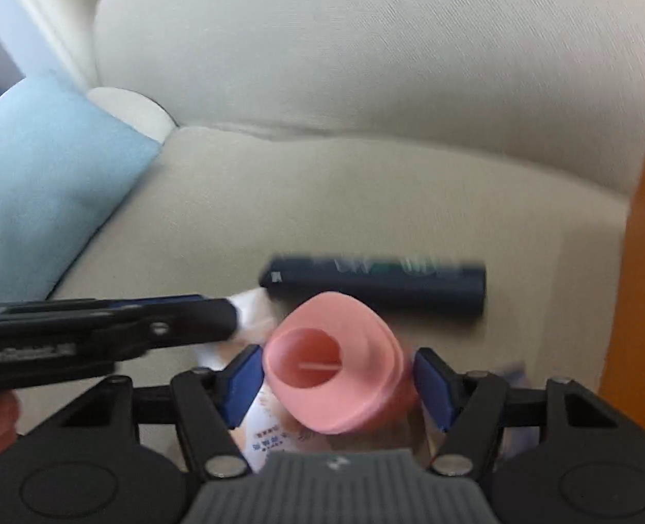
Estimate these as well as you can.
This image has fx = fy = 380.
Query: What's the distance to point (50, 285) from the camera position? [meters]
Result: 0.398m
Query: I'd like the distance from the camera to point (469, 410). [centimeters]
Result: 7.5cm
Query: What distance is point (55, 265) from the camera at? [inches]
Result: 15.8in
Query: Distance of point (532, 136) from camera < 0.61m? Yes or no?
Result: yes
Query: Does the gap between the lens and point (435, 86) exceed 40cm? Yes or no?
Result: no
